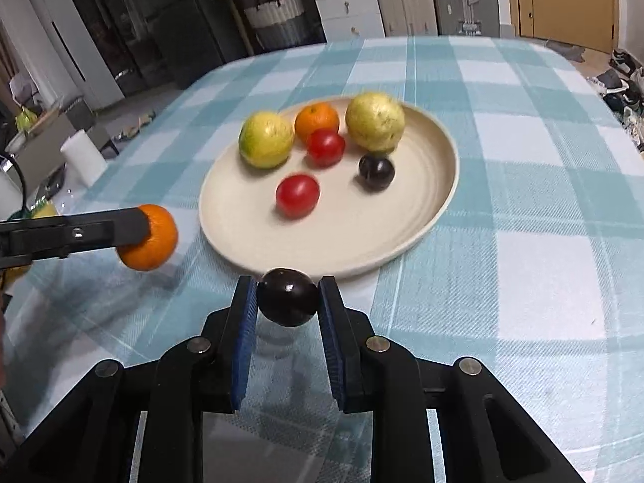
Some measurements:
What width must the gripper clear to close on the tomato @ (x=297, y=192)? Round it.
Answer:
around 1 in
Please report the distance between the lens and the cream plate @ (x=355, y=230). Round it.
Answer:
around 8 in
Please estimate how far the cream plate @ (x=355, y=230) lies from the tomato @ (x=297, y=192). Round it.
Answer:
around 2 in
